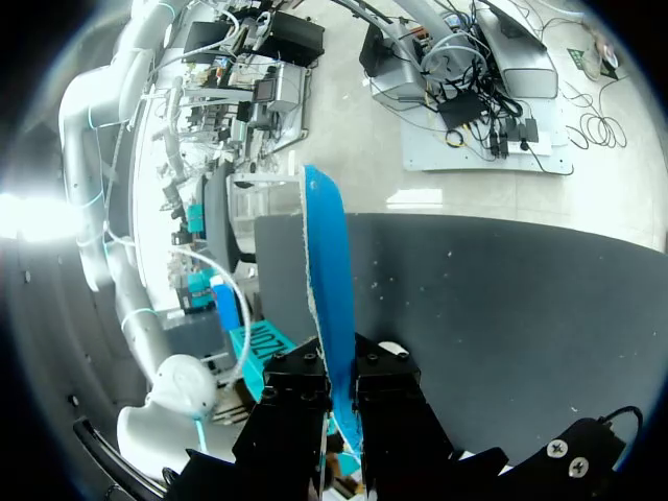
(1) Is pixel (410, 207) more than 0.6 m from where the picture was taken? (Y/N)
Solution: Y
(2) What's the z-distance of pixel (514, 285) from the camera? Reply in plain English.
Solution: Its depth is about 0.190 m.
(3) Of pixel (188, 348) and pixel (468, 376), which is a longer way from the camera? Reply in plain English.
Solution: I think pixel (188, 348).
